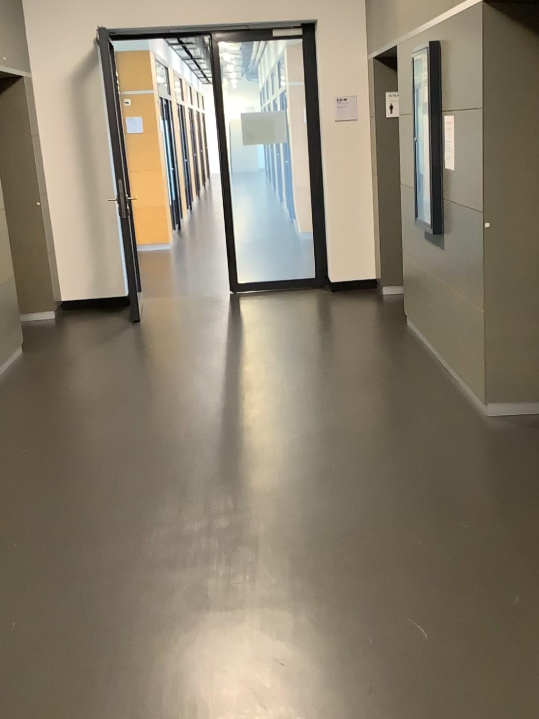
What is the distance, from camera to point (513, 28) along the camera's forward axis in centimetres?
377

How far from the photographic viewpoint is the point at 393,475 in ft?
12.1

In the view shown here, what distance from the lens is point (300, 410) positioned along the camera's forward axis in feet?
15.1

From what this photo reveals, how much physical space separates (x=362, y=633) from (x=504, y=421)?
1.95m

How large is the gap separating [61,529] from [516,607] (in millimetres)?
1811

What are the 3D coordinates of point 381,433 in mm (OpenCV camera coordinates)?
(572, 375, 4202)

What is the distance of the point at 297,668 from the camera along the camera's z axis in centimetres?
249

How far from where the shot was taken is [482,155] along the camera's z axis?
397 centimetres

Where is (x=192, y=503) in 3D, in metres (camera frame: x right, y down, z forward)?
(-0.33, 0.61, 3.59)

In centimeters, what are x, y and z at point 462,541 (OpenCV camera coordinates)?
(72, 68, 310)

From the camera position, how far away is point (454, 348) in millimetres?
4756

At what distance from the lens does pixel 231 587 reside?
2929mm

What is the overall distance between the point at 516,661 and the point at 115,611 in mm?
1308

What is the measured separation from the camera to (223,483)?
3.75 meters

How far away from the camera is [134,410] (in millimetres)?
4786
